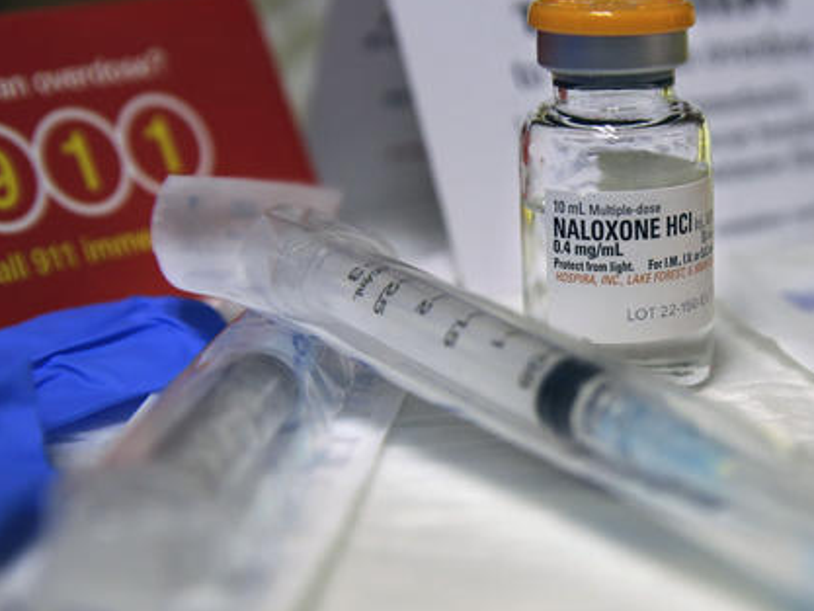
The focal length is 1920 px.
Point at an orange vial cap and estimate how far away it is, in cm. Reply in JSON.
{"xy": [610, 14], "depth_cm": 24.0}
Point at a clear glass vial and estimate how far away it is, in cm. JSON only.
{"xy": [617, 184], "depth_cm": 25.4}
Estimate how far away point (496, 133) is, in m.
0.307
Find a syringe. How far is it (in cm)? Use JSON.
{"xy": [604, 424], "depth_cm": 22.4}
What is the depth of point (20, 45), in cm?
27.5
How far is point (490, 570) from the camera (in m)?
0.218
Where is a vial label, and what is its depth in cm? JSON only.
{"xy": [631, 262], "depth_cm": 24.6}
